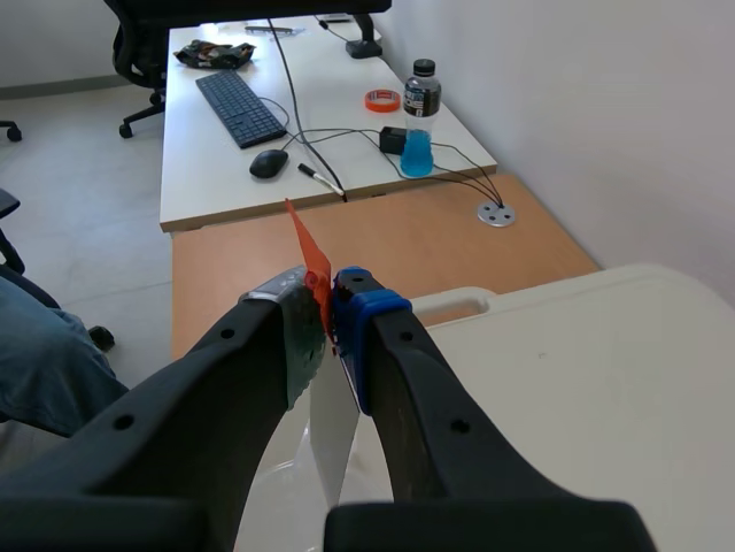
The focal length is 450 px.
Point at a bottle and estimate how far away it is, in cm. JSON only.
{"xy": [422, 97], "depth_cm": 79.9}
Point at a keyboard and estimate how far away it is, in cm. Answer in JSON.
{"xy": [250, 123], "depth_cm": 104.5}
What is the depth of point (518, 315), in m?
0.408
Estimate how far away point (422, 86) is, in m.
0.787
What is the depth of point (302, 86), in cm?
120.5
